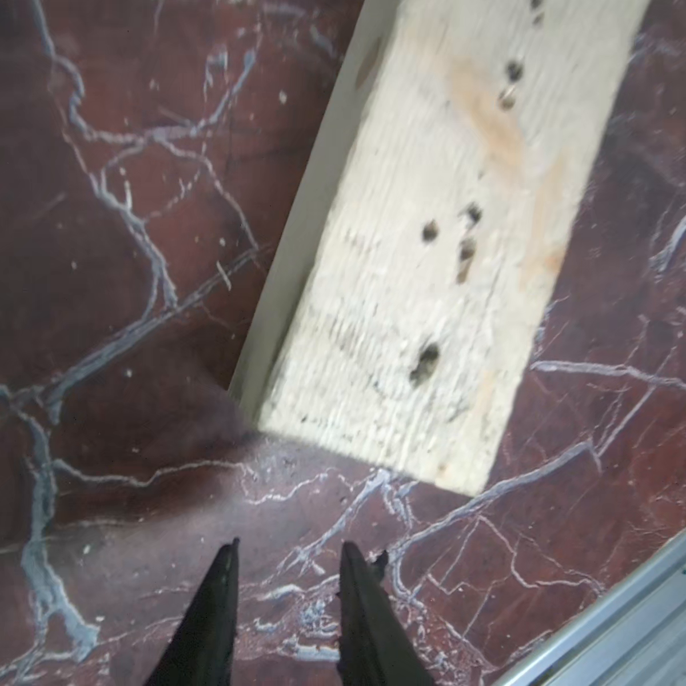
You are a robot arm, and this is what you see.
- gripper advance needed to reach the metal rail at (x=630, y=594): 72 mm
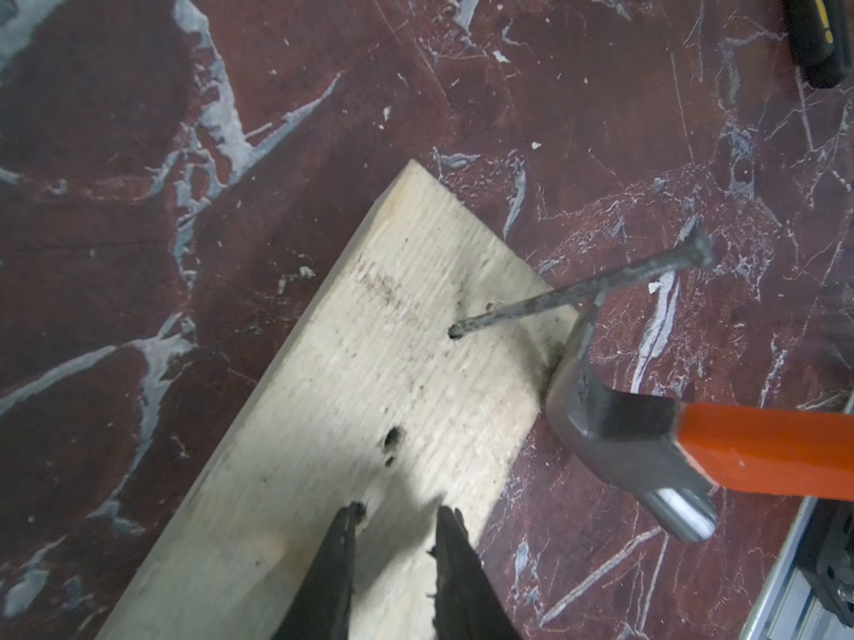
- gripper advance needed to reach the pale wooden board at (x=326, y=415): 13 mm
